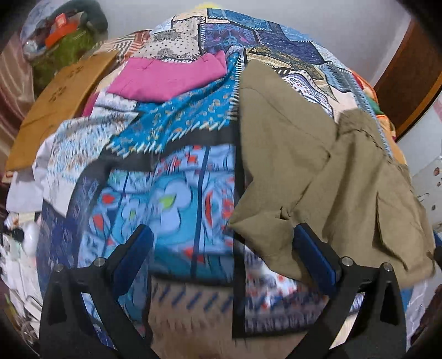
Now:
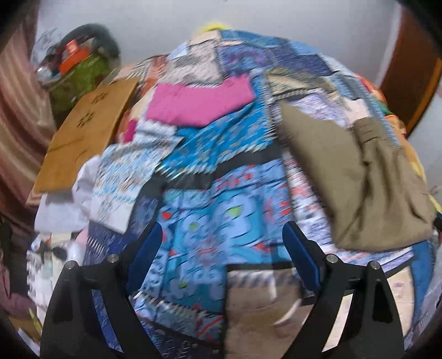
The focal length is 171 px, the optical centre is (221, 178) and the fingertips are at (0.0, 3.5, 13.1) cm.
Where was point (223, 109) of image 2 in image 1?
[189, 84]
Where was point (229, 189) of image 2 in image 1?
[168, 172]
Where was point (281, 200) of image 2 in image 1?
[225, 195]
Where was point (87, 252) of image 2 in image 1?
[41, 235]
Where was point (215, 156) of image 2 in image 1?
[168, 134]
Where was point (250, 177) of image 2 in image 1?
[193, 161]
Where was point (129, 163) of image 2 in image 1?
[80, 139]
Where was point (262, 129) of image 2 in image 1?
[224, 107]
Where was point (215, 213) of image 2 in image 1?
[150, 200]
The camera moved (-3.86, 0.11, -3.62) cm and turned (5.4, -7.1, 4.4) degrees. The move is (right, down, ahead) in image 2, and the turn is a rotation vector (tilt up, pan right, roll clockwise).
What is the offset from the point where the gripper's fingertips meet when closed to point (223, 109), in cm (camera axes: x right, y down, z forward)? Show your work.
In image 1: (189, 84)
Lens distortion: too large to triangulate
Estimated depth ~ 32.8 cm
Right of the camera ~ 0.2 cm
Down from the camera ~ -14.1 cm
Offset = (right, down, depth) - fingertips = (0.2, -14.1, 32.8) - (0.0, 3.5, 13.1) = (0.2, -17.6, 19.7) cm
Between the fingers? no
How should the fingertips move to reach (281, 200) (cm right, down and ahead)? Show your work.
In image 1: (225, 195)
Lens distortion: too large to triangulate
Estimated depth ~ 15.4 cm
Right of the camera ~ 5.7 cm
Down from the camera ~ 2.1 cm
Offset = (right, down, depth) - fingertips = (5.7, 2.1, 15.4) - (0.0, 3.5, 13.1) = (5.7, -1.4, 2.3) cm
Between the fingers? no
